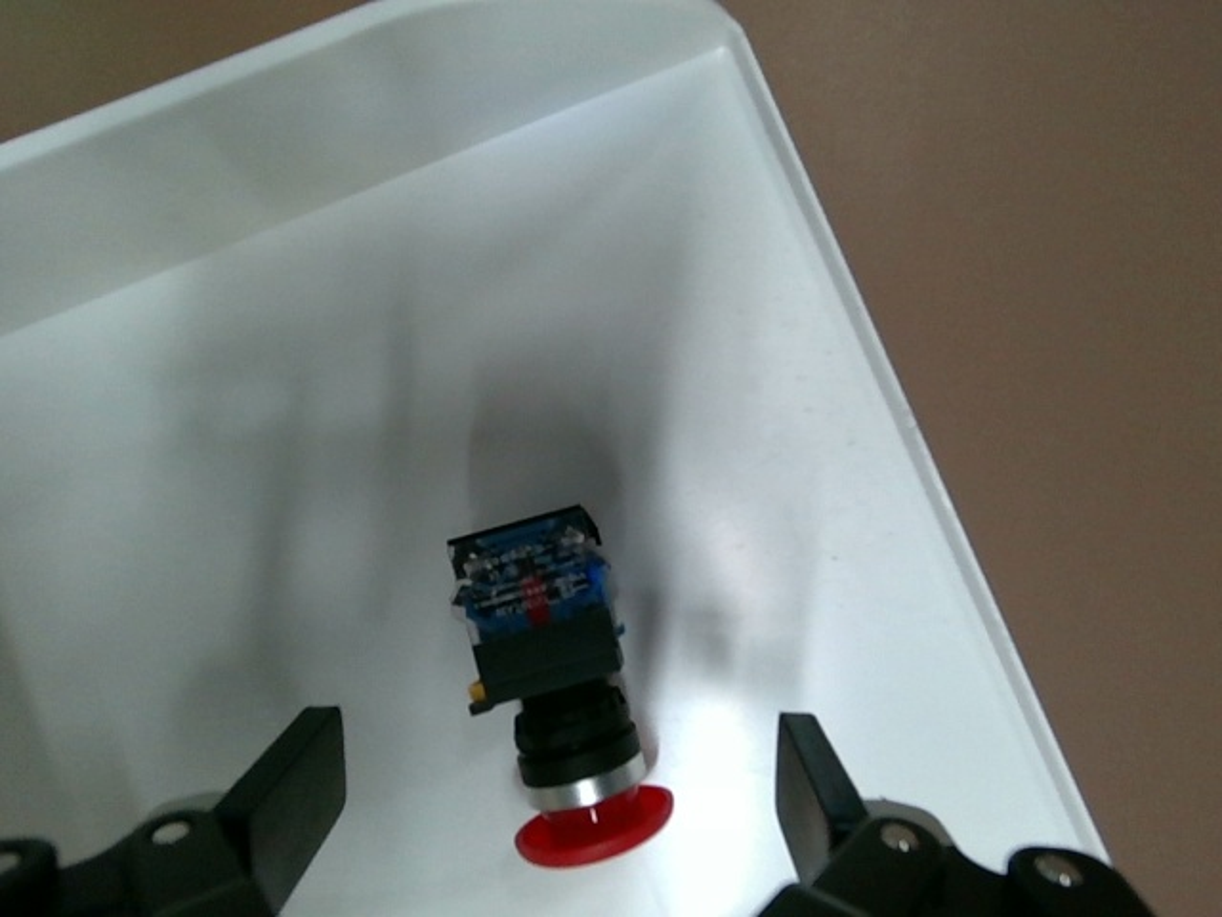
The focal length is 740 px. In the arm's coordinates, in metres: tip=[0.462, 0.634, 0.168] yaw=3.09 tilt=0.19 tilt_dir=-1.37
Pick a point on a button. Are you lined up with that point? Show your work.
Button: pixel (558, 688)
Where the gripper would land: (568, 725)
Error right in the image: about -0.002 m
Error up in the image: about 0.008 m
Image right, in the arm's axes = (cos(yaw), sin(yaw)) = (cos(3.09), sin(3.09)) = (-0.999, 0.052)
Image up, in the arm's axes = (-sin(yaw), cos(yaw)) = (-0.052, -0.999)
Move = error right * image right + error up * image up = -0.002 * (-0.999, 0.052) + 0.008 * (-0.052, -0.999) = (0.002, -0.008) m
New position = tip + move = (0.462, 0.634) + (0.002, -0.008) = (0.464, 0.626) m
Distance to move = sqrt(0.002^2 + (-0.008)^2) = 0.008 m
Lined up (within 0.02 m)? 0.008 < 0.02, so yes
